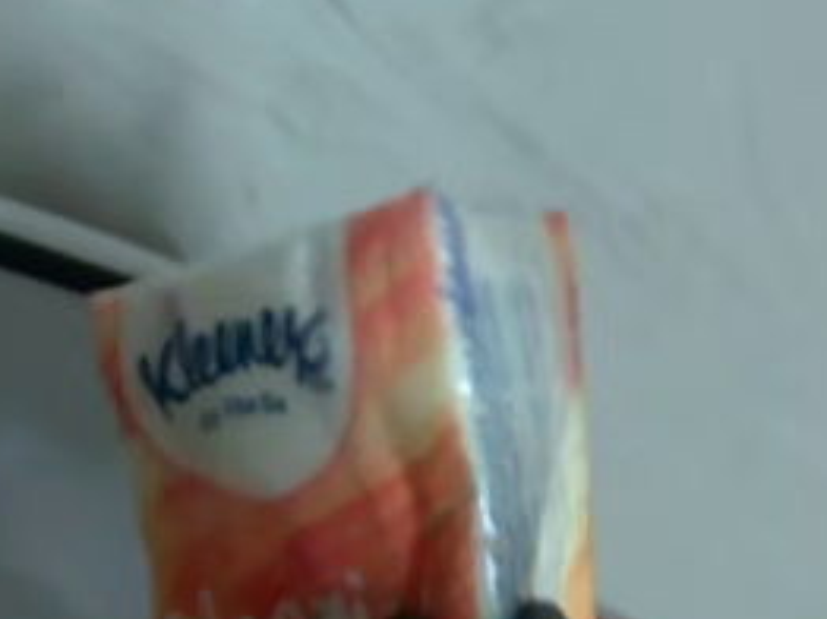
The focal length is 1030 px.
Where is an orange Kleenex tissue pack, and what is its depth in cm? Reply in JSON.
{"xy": [345, 371], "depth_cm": 9.3}
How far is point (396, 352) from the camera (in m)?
0.09
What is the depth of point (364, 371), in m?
0.09
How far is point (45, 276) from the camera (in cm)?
20.0
